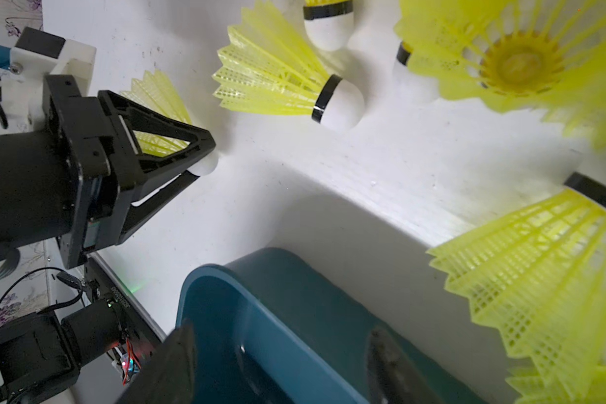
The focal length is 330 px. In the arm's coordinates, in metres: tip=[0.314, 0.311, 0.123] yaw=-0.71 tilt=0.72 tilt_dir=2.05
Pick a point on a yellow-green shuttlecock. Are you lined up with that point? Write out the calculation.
Yellow-green shuttlecock: at (535, 267)
Spot straight below the gripper: (402, 221)
Error right in the picture ≈ 0.057 m
Error up in the picture ≈ 0.008 m (measured parallel to the ground, though from here the point appears below the landing spot)
Picture right, in the arm's axes = (cos(yaw), sin(yaw)) = (cos(-0.71), sin(-0.71)) = (0.758, -0.652)
Picture up, in the arm's axes = (-sin(yaw), cos(yaw)) = (0.652, 0.758)
Move = error right × picture right + error up × picture up = 0.057 × (0.758, -0.652) + 0.008 × (0.652, 0.758) = (0.048, -0.031) m
Goal = tip + move = (0.314, 0.311) + (0.048, -0.031) = (0.362, 0.280) m
Length of the move = √(0.048² + (-0.031)²) = 0.057 m
Lined up (within 0.02 m)? 0.057 ≥ 0.02, so no
